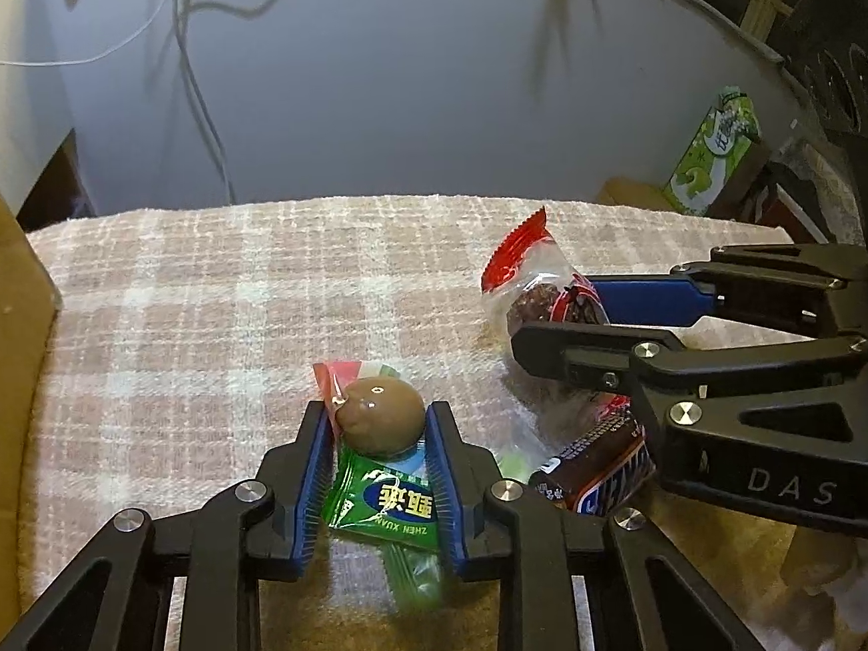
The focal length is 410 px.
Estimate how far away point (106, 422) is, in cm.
12.3
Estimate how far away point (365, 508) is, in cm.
10.3
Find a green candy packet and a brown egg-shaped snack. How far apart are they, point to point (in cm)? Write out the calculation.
Green candy packet: pixel (386, 505), depth ≈ 10.3 cm
Brown egg-shaped snack: pixel (382, 414), depth ≈ 10.9 cm
Difference across the image ≈ 2.5 cm
Depth difference = 10.9 - 10.3 = 0.6 cm
Distance = sqrt(difference across the image^2 + depth difference^2) = sqrt(2.5^2 + 0.6^2) = 2.6 cm
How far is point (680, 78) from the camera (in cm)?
49.0
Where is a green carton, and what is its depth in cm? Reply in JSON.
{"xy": [716, 151], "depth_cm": 53.5}
